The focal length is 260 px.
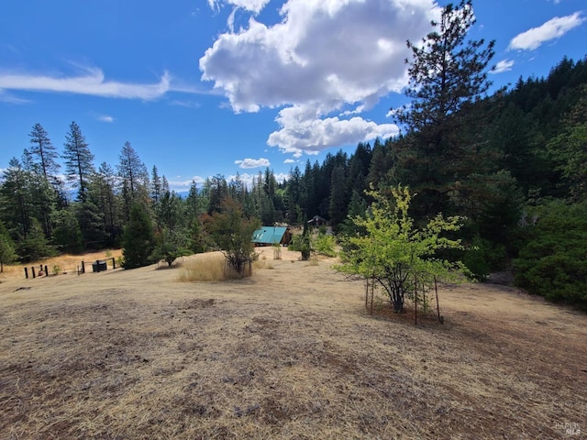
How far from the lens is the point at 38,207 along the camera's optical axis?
106 feet

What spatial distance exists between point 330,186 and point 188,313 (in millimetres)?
63238

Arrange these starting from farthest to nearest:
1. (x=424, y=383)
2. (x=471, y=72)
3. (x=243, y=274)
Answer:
(x=471, y=72), (x=243, y=274), (x=424, y=383)

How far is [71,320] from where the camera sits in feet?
12.2

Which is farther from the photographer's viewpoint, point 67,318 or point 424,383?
point 67,318

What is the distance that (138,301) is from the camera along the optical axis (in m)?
4.89

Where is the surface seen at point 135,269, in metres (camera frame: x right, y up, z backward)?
(-9.36, -2.96, -15.59)

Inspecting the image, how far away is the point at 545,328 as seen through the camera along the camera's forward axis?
447 cm

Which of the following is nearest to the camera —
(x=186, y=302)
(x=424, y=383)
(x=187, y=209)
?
(x=424, y=383)

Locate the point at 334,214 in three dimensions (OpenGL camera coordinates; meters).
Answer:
(8.52, 1.24, -55.00)

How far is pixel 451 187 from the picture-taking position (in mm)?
10438

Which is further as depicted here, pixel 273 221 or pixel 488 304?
pixel 273 221

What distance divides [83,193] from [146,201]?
25.0ft

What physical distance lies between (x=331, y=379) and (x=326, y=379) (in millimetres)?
47

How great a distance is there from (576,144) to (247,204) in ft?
186

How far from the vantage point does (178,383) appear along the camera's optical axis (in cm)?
218

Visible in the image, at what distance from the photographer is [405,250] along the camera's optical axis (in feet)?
13.7

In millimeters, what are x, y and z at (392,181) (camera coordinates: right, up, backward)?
(5241, 2023, -14008)

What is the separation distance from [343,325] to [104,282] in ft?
28.2

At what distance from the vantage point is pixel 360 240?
4496mm

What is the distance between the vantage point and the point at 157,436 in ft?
5.34

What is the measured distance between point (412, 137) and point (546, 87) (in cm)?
5327

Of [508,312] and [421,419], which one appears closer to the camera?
[421,419]
